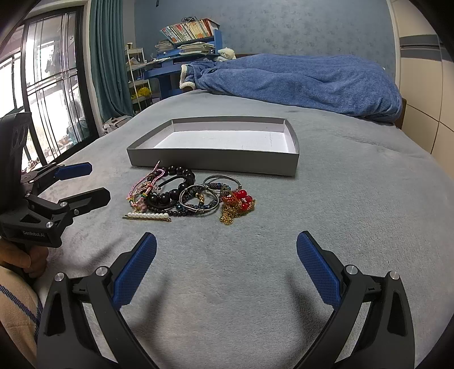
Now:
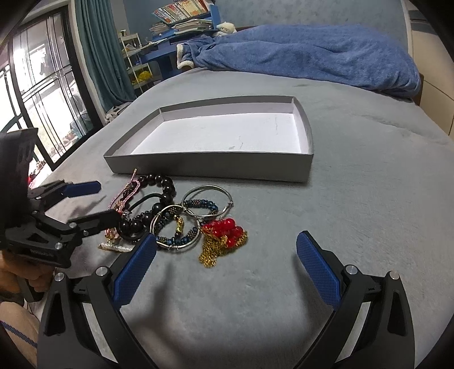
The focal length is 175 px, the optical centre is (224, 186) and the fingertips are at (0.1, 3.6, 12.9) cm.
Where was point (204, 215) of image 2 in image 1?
[221, 191]
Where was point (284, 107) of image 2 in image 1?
[277, 127]
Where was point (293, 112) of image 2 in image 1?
[284, 131]
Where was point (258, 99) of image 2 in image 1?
[255, 120]
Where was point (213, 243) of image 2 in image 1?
[230, 208]
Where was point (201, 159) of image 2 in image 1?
[215, 156]
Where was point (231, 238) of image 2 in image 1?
[244, 203]
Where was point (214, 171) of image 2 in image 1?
[225, 166]
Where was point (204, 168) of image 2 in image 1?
[218, 162]
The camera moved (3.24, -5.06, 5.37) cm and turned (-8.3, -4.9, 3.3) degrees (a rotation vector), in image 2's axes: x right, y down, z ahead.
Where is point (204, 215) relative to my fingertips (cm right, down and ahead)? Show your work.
Same point in image 1: (221, 191)
Lens distortion: small
Corrected for the turn = (221, 191) rotated by (8.3, 4.9, -3.3) degrees = (236, 165)
Parallax in y = 165 − 215 = -50 px
Pixels from centre = 165 − 186 = -21 px
Depth = (focal length × move down − pixels from centre × move ahead) ÷ parallax = (175 × (-5.06) − (-21) × 5.37) ÷ (-50) = (-885.5 − (-112.77)) ÷ (-50) = -772.73 ÷ (-50) = 15.5 cm
Right of the camera = (x − centre x) × depth ÷ focal length = (204 − 224) × 15.5 ÷ 175 = -1.8 cm
Down from the camera = (y − centre y) × depth ÷ focal length = (215 − 186) × 15.5 ÷ 175 = 2.6 cm
Offset = (right, down, depth) − fingertips = (-1.8, 2.6, 15.5) − (0.1, 3.6, 12.9) = (-1.9, -1.0, 2.6) cm
If I closed now, would that point be between the fingertips? no
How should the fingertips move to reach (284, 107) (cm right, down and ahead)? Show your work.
Same point in image 1: (277, 127)
Lens distortion: too large to triangulate
Depth ≈ 28.8 cm
Right of the camera ≈ 11.1 cm
Down from the camera ≈ -14.7 cm
Offset = (right, down, depth) − fingertips = (11.1, -14.7, 28.8) − (0.1, 3.6, 12.9) = (11.0, -18.3, 15.9) cm
If I closed now, would that point be between the fingertips? no
